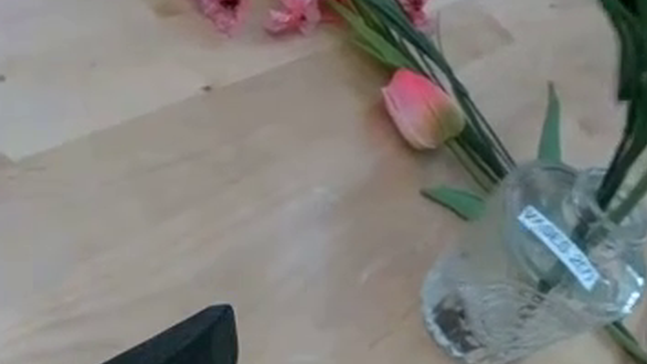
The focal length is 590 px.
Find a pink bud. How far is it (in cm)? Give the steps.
Location: (421, 105)
Edge pixels: (390, 79), (448, 138)
Size in pixels = √((448 − 390)² + (138 − 79)²) = 83 px
Real size ≈ 4.4 cm
Depth = focal length × real size / size in pixels = 590 × 4.4 / 83 = 31.3 cm
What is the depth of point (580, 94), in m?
0.453
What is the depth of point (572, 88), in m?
0.451
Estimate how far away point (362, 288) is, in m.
0.262
